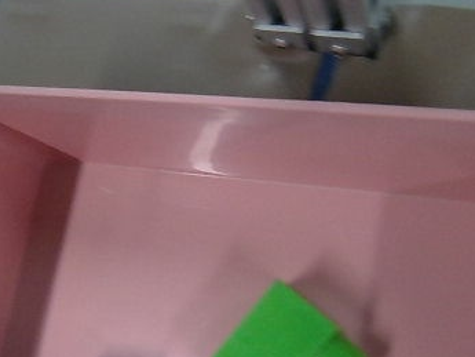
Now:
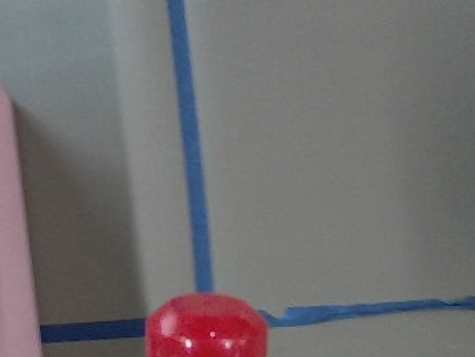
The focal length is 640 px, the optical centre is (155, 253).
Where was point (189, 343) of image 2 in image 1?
out of view
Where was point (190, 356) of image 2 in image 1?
out of view
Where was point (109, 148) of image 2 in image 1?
out of view
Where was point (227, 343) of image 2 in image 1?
out of view
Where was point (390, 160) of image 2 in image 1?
out of view
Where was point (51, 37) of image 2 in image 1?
out of view
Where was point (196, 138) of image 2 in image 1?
out of view
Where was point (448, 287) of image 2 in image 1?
out of view
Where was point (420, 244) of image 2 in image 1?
out of view
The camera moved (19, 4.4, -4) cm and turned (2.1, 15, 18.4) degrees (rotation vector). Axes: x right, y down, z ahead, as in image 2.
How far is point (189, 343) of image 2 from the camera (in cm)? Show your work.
Match in image 1: out of view, so can't triangulate
Depth: about 13.4 cm
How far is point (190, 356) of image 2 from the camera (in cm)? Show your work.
Match in image 1: out of view, so can't triangulate
Depth: about 13.4 cm
